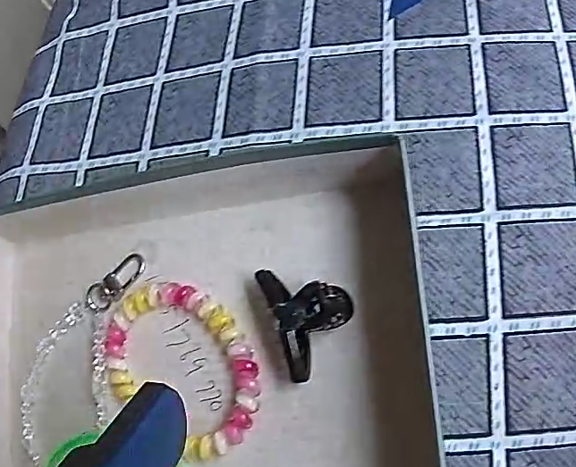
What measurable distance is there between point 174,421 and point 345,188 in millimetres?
134

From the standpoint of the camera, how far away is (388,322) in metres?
0.20

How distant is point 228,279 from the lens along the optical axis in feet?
0.73

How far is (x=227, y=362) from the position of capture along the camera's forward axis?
0.21 meters

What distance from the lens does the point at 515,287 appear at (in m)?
0.19

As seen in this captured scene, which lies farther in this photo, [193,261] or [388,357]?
[193,261]

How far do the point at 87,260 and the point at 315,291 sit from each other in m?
0.12

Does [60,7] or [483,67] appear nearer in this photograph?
[483,67]

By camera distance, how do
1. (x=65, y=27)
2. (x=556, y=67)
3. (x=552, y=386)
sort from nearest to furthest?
(x=552, y=386) → (x=556, y=67) → (x=65, y=27)

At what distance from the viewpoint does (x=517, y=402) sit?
7.09 inches

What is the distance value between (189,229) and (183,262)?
0.01 meters

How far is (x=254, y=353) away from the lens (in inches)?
8.29

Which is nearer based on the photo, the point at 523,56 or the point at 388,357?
the point at 388,357

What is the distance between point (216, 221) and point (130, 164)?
0.211 feet

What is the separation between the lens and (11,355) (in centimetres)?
25.0

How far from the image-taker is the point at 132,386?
21.9 cm

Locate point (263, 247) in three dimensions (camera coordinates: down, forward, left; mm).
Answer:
(6, 223, 10)

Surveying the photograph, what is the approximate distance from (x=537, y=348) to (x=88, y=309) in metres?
0.19

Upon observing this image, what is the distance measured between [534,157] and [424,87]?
57 millimetres

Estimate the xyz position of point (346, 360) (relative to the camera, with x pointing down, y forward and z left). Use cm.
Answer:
(4.7, 19.9, -2.1)

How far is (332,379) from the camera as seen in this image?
0.652 feet

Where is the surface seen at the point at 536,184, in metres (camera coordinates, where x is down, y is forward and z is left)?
(-0.020, 0.202, -0.097)

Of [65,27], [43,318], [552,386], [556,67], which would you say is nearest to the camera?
[552,386]
